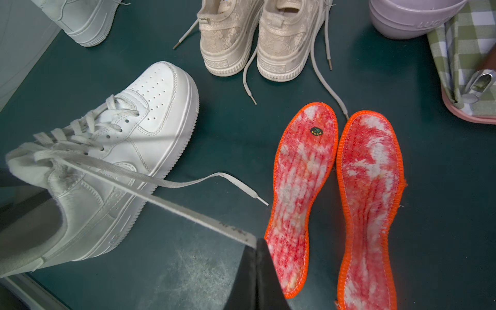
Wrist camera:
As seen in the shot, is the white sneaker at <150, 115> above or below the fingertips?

Above

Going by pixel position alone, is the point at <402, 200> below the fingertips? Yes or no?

No

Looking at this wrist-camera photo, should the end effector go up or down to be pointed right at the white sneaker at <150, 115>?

up

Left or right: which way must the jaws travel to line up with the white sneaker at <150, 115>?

left

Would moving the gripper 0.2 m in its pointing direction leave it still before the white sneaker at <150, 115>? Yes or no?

No

